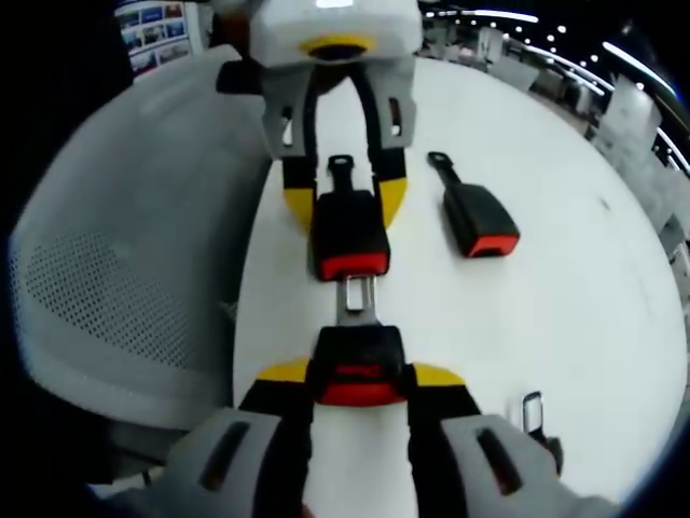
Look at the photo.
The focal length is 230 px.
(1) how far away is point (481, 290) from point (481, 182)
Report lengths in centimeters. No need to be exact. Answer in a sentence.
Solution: The distance is about 15 cm.
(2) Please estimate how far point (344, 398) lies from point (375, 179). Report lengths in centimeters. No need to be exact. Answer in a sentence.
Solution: It's about 14 cm.
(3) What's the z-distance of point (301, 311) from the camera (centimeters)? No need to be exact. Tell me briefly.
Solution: Close to 15 cm.
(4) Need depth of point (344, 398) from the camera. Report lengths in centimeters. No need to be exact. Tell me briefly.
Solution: About 11 cm from the camera.
